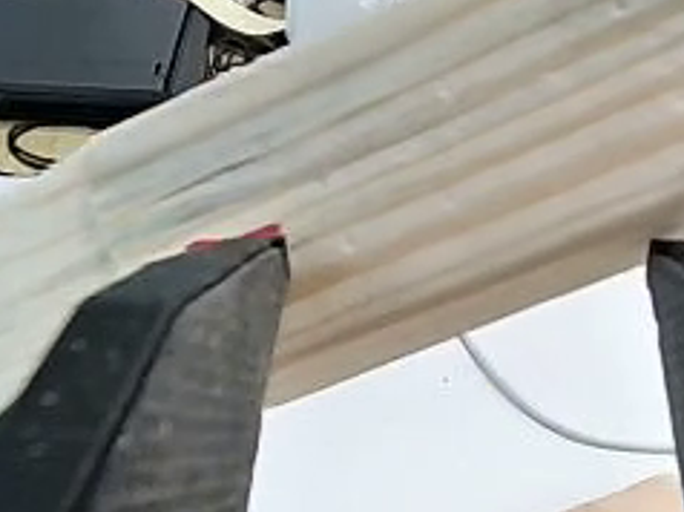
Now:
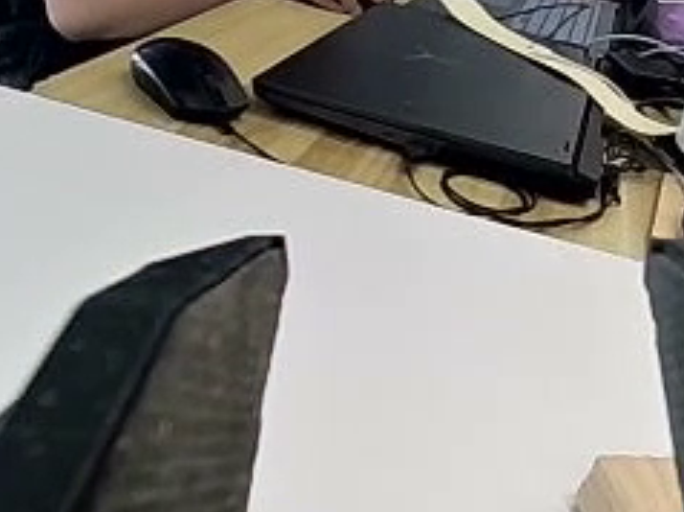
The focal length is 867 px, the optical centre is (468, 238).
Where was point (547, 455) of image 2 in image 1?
hidden
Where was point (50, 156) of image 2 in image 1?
out of view
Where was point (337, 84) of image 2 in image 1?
out of view
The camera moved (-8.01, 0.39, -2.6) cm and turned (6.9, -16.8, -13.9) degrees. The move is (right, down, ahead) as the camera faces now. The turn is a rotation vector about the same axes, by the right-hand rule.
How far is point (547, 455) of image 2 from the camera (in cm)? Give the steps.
Same point in image 1: hidden, so can't triangulate
Estimated depth: about 36.5 cm
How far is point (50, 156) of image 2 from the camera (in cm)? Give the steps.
Same point in image 1: out of view, so can't triangulate
Estimated depth: about 49.9 cm
